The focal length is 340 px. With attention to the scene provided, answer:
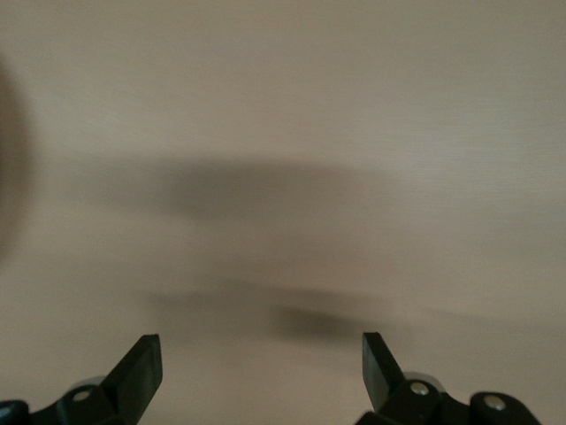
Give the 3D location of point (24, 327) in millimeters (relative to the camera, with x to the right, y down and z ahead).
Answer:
(-175, 76, 227)

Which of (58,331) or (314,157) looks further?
(58,331)

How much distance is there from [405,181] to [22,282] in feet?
0.81

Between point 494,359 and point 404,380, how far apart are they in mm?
106

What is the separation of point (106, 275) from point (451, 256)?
7.99 inches

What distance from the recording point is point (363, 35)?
17.4 cm

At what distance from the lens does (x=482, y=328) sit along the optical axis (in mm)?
182

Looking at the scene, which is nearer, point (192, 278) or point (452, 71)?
point (452, 71)

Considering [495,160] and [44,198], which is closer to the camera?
[495,160]

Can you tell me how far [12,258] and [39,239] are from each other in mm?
25

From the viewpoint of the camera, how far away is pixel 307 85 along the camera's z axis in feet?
0.59

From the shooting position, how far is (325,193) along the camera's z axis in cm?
18.6

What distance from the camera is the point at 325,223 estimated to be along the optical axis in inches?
7.41

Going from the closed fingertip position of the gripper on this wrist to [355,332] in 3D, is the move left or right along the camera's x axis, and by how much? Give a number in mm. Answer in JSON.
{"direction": "right", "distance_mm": 50}

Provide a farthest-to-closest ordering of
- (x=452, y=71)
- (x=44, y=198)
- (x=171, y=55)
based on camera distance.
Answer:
(x=44, y=198) > (x=171, y=55) > (x=452, y=71)

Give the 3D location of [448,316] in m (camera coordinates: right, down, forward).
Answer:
(0.088, 0.055, 0.184)

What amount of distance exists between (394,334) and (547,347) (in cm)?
7.8

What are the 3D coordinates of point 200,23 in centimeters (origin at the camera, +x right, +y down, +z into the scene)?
(-4.6, -10.4, 18.6)

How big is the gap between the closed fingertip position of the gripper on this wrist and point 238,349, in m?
0.05

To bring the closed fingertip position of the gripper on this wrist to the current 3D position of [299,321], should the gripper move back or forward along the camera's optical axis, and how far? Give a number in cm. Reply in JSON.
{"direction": "forward", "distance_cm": 3.2}

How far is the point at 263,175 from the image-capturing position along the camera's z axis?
0.625 ft

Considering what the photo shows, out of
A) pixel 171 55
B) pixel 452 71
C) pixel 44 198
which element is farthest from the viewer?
pixel 44 198

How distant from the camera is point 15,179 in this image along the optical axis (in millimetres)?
215

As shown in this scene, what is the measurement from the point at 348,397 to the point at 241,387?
0.06 m

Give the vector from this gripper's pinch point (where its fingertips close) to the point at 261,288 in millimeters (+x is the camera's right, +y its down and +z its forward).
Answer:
(-3, -17, 34)

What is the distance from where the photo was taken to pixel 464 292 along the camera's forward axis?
18.1 centimetres

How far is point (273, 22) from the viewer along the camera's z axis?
180mm
